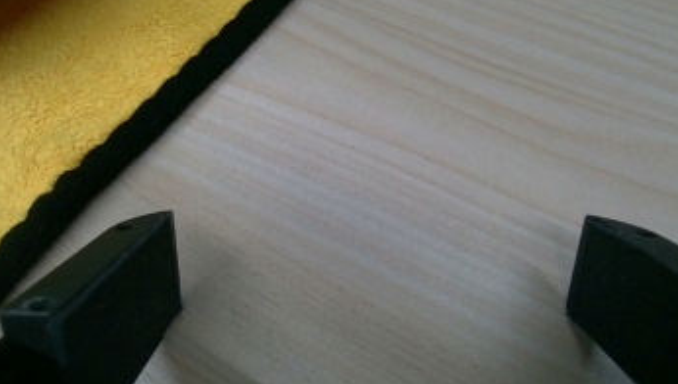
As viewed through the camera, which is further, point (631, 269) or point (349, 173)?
point (349, 173)

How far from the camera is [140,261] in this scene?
0.221ft

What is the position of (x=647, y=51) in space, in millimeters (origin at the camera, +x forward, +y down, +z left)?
(138, -45, -99)

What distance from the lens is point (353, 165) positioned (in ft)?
0.383

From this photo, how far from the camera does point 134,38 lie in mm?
133

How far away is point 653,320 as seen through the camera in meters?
0.064

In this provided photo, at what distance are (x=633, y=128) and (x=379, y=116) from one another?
7.3 centimetres

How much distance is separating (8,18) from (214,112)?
0.079m

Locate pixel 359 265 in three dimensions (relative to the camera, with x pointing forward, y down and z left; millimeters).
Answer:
(103, 18, -5)

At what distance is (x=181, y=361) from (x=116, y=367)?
0.033m

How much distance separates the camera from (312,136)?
12.1cm

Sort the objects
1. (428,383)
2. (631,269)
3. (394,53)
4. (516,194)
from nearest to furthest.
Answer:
(631,269)
(428,383)
(516,194)
(394,53)

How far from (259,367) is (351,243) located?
0.035 m

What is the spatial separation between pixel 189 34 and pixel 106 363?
107 millimetres

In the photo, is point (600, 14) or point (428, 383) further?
point (600, 14)

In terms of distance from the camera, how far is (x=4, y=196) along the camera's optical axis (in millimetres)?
105

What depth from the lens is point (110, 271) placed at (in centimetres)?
6.0

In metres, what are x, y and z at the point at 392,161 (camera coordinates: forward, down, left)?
(0.117, -0.008, -0.015)

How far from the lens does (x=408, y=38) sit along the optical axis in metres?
0.140

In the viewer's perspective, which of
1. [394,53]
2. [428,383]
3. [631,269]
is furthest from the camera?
[394,53]

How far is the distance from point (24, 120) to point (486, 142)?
13.0 cm

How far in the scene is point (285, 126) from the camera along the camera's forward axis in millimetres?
123

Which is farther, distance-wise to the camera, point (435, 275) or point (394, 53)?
point (394, 53)
